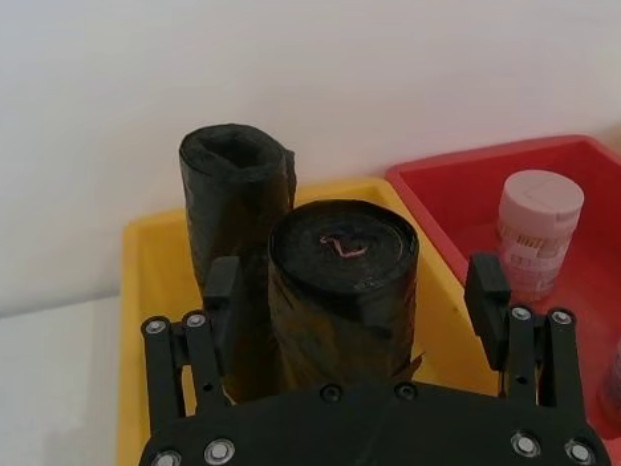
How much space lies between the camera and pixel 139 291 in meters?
0.31

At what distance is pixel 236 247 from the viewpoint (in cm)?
23.2

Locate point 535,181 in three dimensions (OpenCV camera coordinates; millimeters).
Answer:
(154, -35, 347)

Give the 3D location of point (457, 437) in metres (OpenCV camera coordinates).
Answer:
(0.031, 0.043, 0.108)

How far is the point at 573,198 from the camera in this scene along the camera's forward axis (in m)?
0.33

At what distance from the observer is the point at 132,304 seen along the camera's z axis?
11.74 inches

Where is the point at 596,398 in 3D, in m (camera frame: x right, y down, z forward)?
(0.174, 0.101, 0.308)

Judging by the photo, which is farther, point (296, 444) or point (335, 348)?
point (335, 348)

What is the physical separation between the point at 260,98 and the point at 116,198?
0.12m

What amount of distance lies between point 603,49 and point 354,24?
0.22m

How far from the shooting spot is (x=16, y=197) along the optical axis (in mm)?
329

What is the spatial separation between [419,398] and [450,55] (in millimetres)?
295

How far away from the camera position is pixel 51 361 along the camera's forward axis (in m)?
0.35

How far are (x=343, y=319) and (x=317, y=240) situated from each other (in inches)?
1.16

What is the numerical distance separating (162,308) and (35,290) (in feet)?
0.35

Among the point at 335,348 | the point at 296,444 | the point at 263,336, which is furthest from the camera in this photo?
the point at 263,336

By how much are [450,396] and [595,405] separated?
0.794 feet

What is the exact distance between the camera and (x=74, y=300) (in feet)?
1.30

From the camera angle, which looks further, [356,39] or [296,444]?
[356,39]

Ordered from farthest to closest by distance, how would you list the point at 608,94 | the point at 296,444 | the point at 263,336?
1. the point at 608,94
2. the point at 263,336
3. the point at 296,444

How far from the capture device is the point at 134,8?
0.28 m

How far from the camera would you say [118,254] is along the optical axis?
15.09 inches
